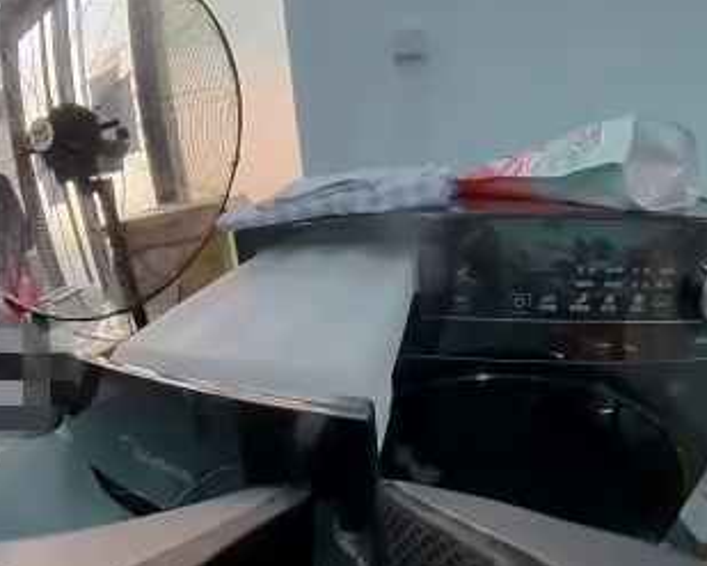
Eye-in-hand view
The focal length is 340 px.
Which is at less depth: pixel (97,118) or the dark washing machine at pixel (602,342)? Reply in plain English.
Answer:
The dark washing machine at pixel (602,342) is the nearer one.
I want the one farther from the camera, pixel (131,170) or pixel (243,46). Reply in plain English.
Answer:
Pixel (243,46) is the more distant one.
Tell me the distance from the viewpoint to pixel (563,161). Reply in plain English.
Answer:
Pixel (563,161) sits about 29.0cm away.
